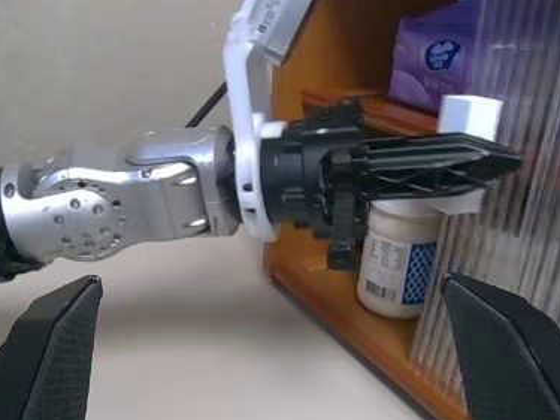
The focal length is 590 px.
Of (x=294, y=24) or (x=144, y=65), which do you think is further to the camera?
(x=144, y=65)

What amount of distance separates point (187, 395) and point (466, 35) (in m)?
0.250

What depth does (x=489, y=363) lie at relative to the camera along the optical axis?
9.1cm

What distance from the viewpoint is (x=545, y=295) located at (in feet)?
0.826

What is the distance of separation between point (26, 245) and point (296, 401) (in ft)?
0.561

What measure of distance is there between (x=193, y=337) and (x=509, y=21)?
256 mm

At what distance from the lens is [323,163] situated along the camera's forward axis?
26.7 cm

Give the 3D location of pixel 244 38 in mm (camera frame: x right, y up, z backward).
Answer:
(-16, 76, -270)

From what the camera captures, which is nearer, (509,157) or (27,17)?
(509,157)

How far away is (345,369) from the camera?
363 mm

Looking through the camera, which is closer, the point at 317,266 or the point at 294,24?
the point at 294,24

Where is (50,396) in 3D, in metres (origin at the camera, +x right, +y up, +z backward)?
(-0.031, -0.025, -0.075)

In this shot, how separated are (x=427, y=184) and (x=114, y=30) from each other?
745 mm

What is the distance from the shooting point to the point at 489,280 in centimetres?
27.3

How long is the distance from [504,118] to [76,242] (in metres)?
0.207

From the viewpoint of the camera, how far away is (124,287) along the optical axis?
0.437 m

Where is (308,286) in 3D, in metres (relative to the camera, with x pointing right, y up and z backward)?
(0.019, -0.053, -0.411)

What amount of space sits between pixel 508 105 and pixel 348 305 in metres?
0.181

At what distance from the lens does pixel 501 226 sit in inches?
10.49

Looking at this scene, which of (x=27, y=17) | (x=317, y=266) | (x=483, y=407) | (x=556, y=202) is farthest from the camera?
(x=27, y=17)

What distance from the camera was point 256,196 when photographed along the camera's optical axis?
279 mm

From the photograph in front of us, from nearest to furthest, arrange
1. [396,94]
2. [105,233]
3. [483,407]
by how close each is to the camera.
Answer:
[483,407] → [105,233] → [396,94]

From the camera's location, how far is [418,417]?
325 mm
